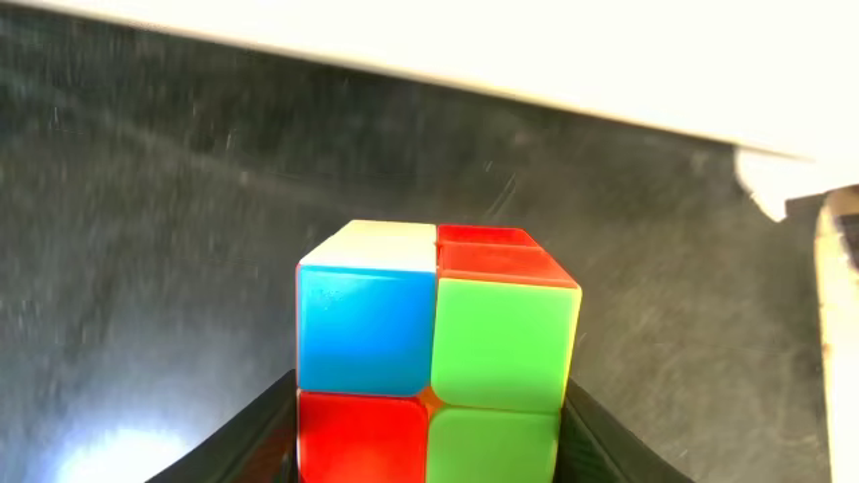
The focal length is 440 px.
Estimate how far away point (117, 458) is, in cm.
18.2
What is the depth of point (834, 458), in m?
0.266
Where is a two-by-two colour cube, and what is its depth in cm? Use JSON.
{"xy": [439, 306], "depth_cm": 7.5}
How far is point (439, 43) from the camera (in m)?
0.154
